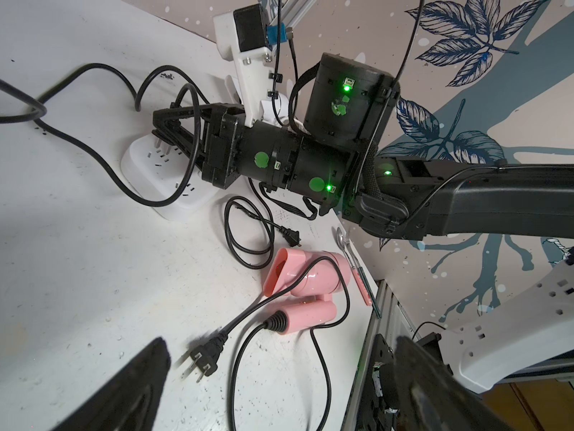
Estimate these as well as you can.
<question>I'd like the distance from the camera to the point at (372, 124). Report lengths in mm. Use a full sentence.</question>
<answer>From the lens, the point at (372, 124) is about 204 millimetres away.</answer>
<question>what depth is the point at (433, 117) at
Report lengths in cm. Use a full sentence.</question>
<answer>Relative to the camera, the point at (433, 117) sits at a depth of 54.8 centimetres.</answer>
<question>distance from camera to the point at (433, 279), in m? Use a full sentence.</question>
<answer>Along the camera's viewing axis, the point at (433, 279) is 0.654 metres out.</answer>
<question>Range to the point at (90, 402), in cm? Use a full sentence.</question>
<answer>From the lens, the point at (90, 402) is about 6.4 centimetres away.</answer>
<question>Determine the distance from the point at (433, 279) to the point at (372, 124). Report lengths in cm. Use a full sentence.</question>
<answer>As the crow flies, the point at (433, 279) to the point at (372, 124) is 59.5 centimetres.</answer>
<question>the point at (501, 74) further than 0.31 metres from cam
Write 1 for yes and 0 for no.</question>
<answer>1</answer>
